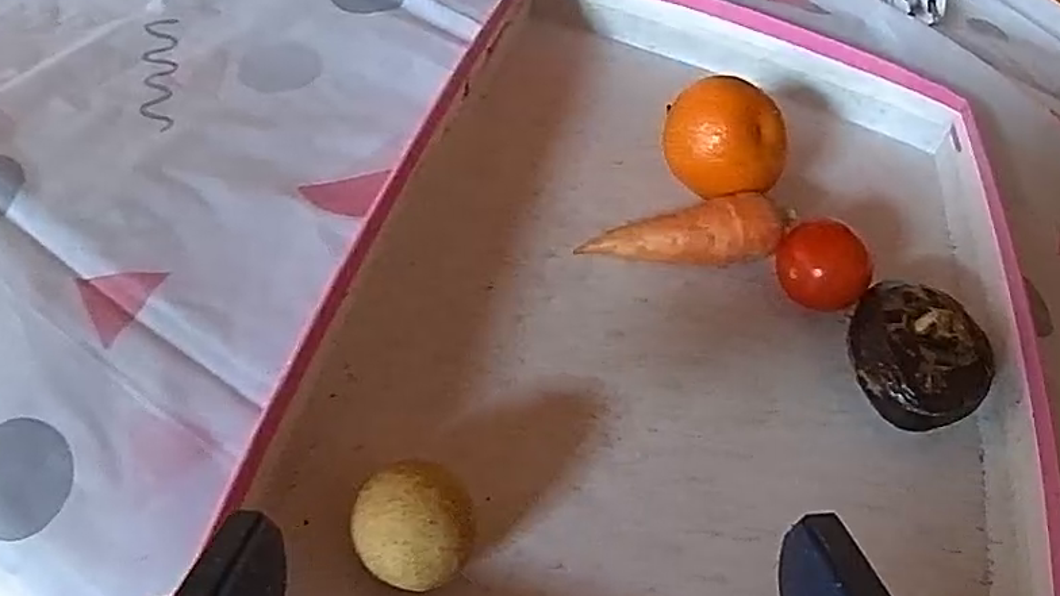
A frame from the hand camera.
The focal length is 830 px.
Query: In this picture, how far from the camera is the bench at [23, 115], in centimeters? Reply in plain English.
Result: The bench at [23, 115] has a depth from the camera of 23.8 cm.
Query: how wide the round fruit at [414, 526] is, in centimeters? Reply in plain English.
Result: The span of the round fruit at [414, 526] from edge to edge is 2.5 cm.
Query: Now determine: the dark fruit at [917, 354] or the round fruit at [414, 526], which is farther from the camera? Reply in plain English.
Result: In terms of distance to the camera, between the dark fruit at [917, 354] and the round fruit at [414, 526] the larger belongs to the dark fruit.
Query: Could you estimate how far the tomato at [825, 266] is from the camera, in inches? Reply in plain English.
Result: The camera sees the tomato at [825, 266] at a depth of 9.0 in.
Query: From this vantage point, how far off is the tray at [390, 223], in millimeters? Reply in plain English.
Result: The tray at [390, 223] is at a depth of 211 mm.
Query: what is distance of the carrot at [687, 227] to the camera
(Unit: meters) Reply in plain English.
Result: Looking through the camera, the carrot at [687, 227] is about 0.235 m away.
